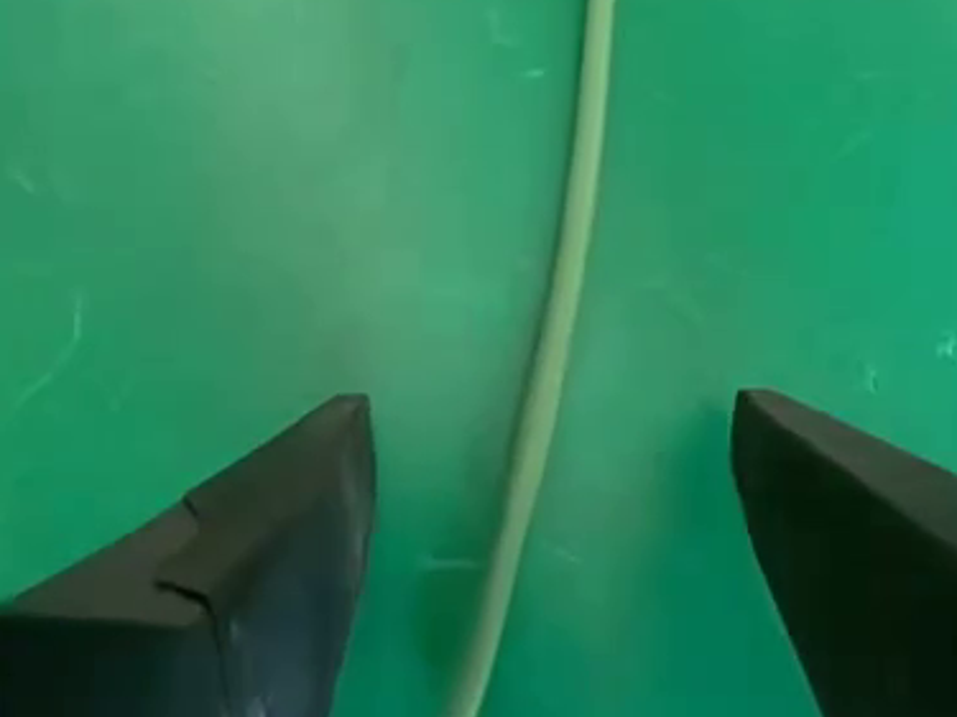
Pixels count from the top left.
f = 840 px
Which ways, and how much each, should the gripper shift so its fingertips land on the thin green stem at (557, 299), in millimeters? To get to the thin green stem at (557, 299): 1 millimetre right, 18 millimetres up and 4 millimetres forward.
